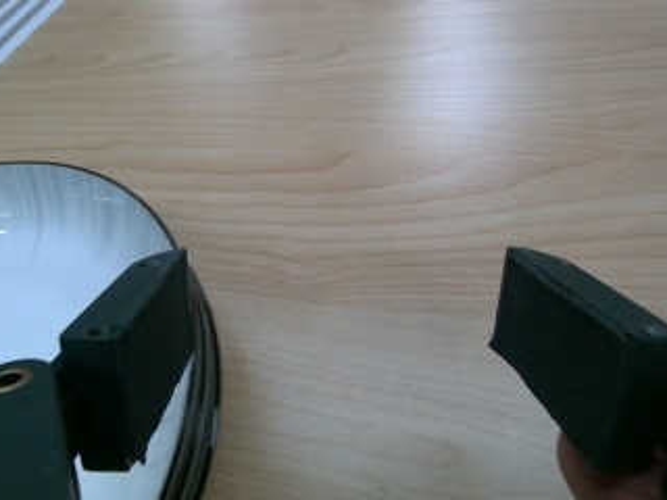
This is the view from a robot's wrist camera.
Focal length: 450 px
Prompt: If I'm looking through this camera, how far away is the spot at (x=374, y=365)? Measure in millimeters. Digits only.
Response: 155

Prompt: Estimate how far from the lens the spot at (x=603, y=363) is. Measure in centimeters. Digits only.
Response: 7.0

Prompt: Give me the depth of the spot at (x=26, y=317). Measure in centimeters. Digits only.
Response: 16.3

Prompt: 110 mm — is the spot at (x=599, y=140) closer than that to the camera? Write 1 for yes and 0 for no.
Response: 0

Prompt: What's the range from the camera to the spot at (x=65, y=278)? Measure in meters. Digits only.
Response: 0.168

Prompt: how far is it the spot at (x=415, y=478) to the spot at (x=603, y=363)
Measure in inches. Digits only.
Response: 3.2

